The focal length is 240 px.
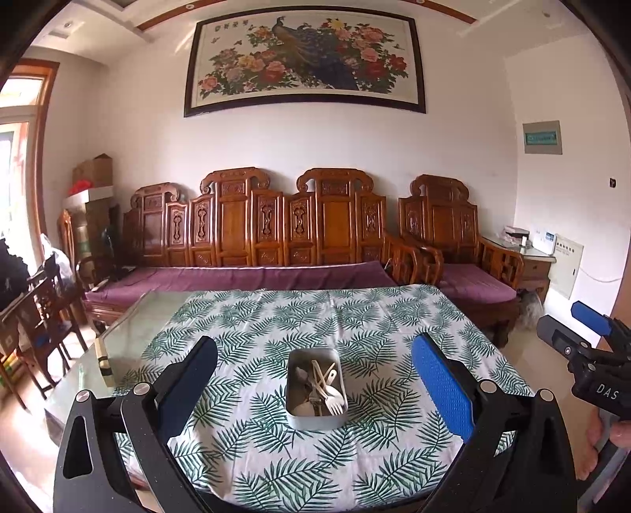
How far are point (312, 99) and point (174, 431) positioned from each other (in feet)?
5.987

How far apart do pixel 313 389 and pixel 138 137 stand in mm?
2218

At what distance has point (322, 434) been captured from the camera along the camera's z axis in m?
0.402

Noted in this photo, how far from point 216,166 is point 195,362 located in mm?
1785

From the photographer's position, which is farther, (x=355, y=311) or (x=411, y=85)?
(x=411, y=85)

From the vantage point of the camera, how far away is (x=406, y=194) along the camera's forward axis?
163.9 cm

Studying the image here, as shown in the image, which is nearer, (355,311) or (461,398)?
(461,398)

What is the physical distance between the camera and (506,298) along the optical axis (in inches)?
43.60

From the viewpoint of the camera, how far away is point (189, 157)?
59.54 inches

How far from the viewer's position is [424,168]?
5.163ft

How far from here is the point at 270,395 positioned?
501 mm

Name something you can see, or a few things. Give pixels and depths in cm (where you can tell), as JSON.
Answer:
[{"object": "leaf-print tablecloth", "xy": [275, 315], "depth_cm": 83.1}, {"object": "grey metal tin", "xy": [316, 388], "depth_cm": 50.3}, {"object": "carved wooden sofa", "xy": [256, 236], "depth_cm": 161.8}, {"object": "small cream block", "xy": [103, 361]}]

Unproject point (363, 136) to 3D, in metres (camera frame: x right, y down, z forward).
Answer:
(0.337, -0.929, 1.508)

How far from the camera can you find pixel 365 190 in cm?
158.5

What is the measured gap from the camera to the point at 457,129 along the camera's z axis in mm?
1454

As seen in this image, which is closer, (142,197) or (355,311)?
(355,311)

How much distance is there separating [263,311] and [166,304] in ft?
1.439

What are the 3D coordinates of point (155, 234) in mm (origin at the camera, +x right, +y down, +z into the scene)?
(-1255, -266, 1606)
